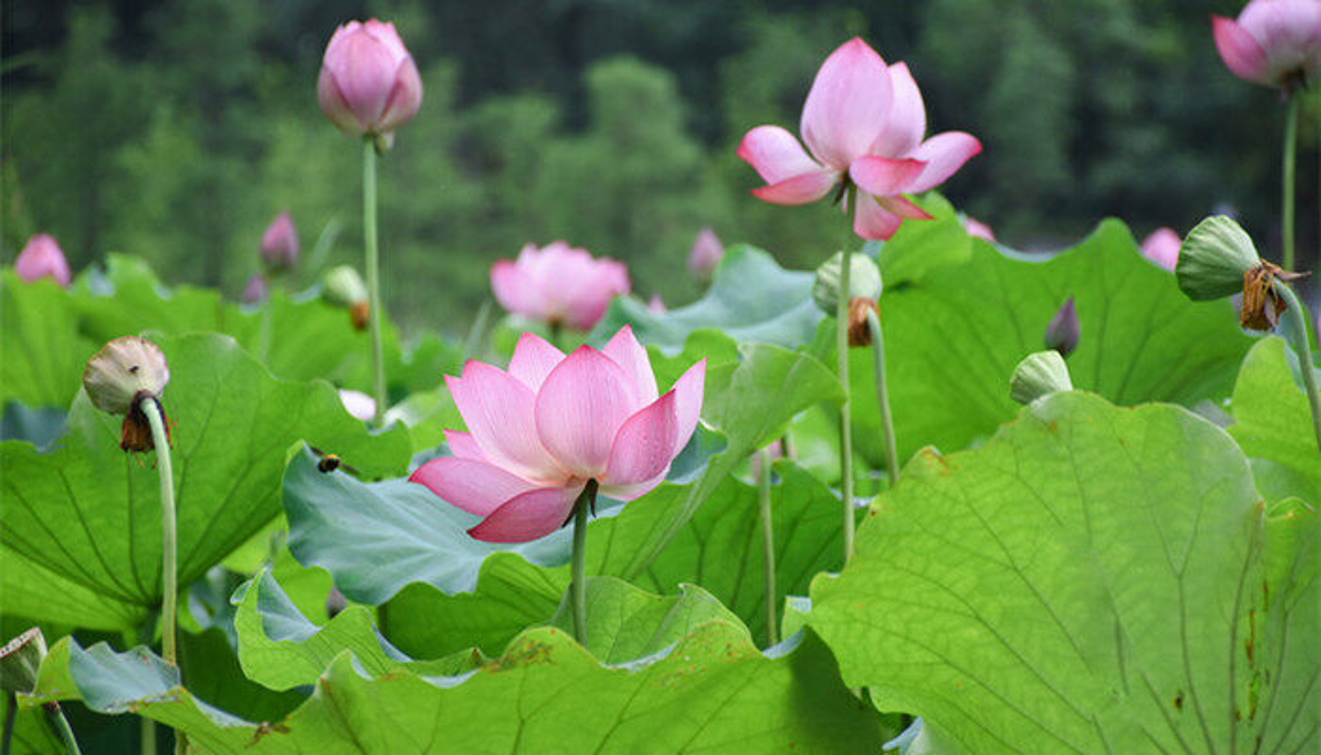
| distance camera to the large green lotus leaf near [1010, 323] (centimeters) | 205.1 |
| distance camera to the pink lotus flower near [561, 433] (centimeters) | 128.4 |
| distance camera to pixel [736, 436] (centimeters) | 147.3 |
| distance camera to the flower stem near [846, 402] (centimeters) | 149.9 |
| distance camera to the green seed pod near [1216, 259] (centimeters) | 137.0 |
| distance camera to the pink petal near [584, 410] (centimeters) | 128.1 |
